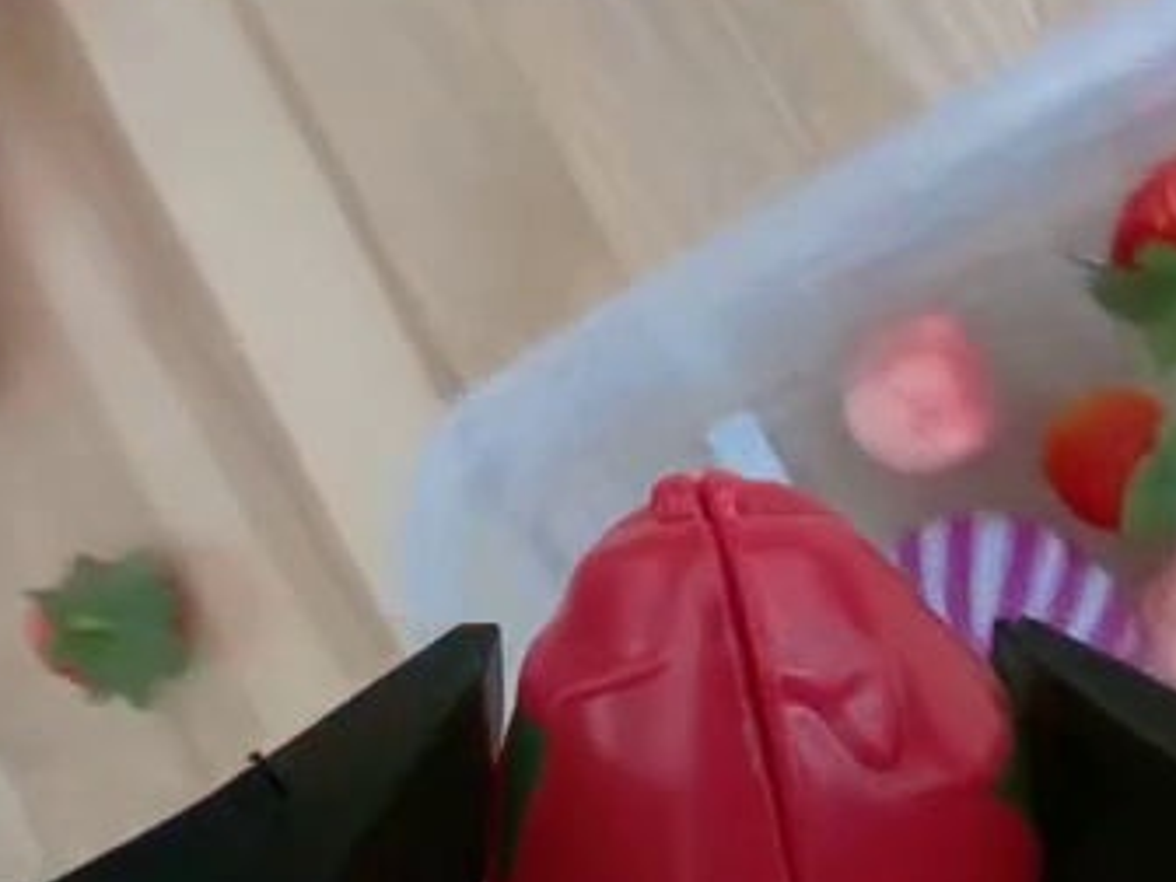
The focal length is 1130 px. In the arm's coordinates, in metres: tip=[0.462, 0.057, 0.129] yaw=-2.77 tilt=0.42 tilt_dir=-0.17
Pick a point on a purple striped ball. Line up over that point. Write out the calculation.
Purple striped ball: at (999, 572)
Where the gripper would land: (743, 666)
Offset right in the picture ~ 0.019 m
Offset up in the picture ~ -0.009 m (as if seen from straight overhead; perspective puts the point's pixel above the landing spot)
Picture right, in the arm's axes = (cos(yaw), sin(yaw)) = (cos(-2.77), sin(-2.77)) = (-0.932, -0.363)
Picture up, in the arm's axes = (-sin(yaw), cos(yaw)) = (0.363, -0.932)
Move = offset right * picture right + offset up * picture up = 0.019 * (-0.932, -0.363) + (-0.009) * (0.363, -0.932) = (-0.021, 0.001) m
New position = tip + move = (0.462, 0.057) + (-0.021, 0.001) = (0.441, 0.058) m
Distance to move = sqrt((-0.021)**2 + 0.001**2) = 0.021 m
Lined up before the move (within 0.02 m)? 0.021 >= 0.02, so no
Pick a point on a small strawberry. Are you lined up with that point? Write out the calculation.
Small strawberry: at (106, 624)
Where the gripper would land: (743, 666)
Offset right in the picture ~ -0.183 m
Offset up in the picture ~ -0.040 m (as if seen from straight overhead; perspective puts the point's pixel above the landing spot)
Picture right, in the arm's axes = (cos(yaw), sin(yaw)) = (cos(-2.77), sin(-2.77)) = (-0.932, -0.363)
Picture up, in the arm's axes = (-sin(yaw), cos(yaw)) = (0.363, -0.932)
Move = offset right * picture right + offset up * picture up = -0.183 * (-0.932, -0.363) + (-0.040) * (0.363, -0.932) = (0.156, 0.104) m
New position = tip + move = (0.462, 0.057) + (0.156, 0.104) = (0.618, 0.161) m
Distance to move = sqrt(0.156**2 + 0.104**2) = 0.187 m
Lined up (within 0.02 m)? 0.187 >= 0.02, so no
